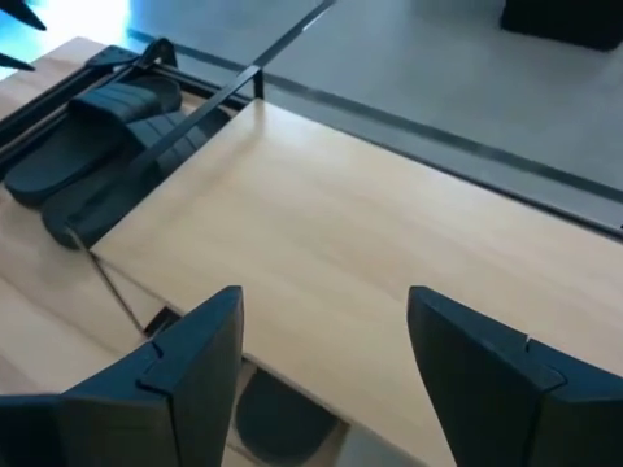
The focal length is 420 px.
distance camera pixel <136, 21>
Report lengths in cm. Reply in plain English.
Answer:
The camera is separated from pixel <136, 21> by 243.8cm.
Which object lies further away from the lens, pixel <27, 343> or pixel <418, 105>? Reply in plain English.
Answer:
Between pixel <27, 343> and pixel <418, 105>, the greater distance from the camera belongs to pixel <418, 105>.
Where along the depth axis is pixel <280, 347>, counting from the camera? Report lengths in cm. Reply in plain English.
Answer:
The picture puts pixel <280, 347> at a depth of 24.3cm.
